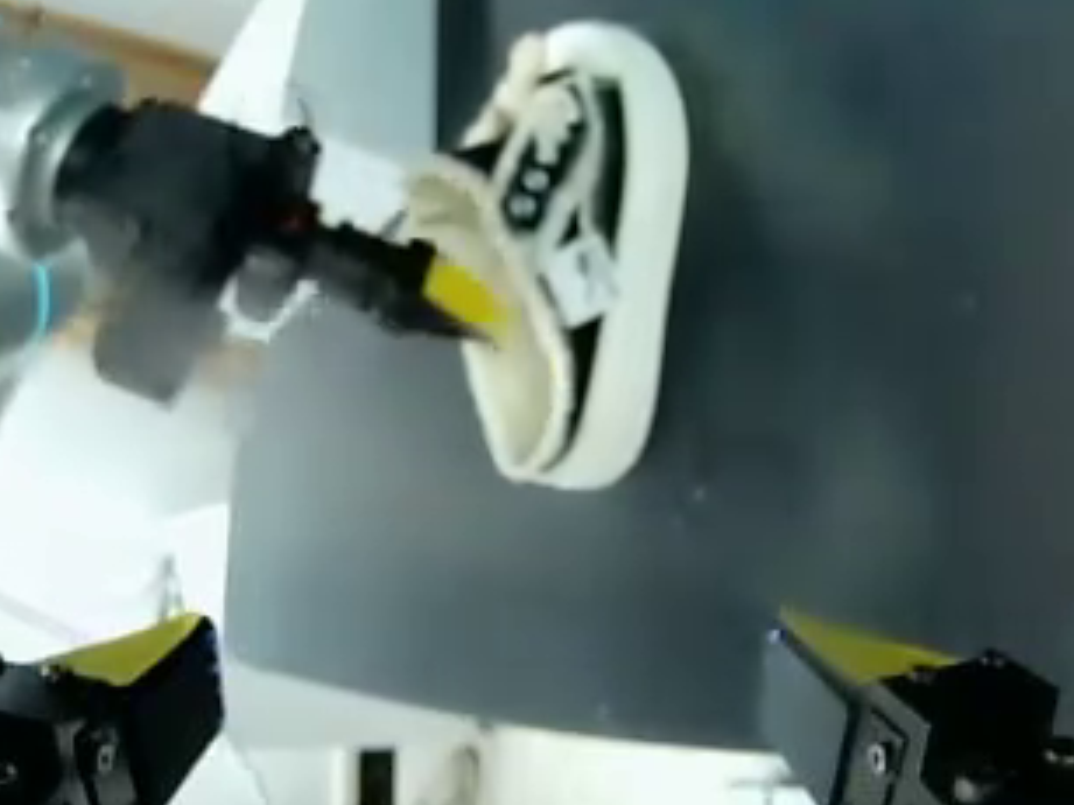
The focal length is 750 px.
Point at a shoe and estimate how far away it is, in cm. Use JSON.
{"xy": [557, 201], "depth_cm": 33.3}
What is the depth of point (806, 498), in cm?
27.1
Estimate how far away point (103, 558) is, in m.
1.396
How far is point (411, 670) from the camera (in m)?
0.462
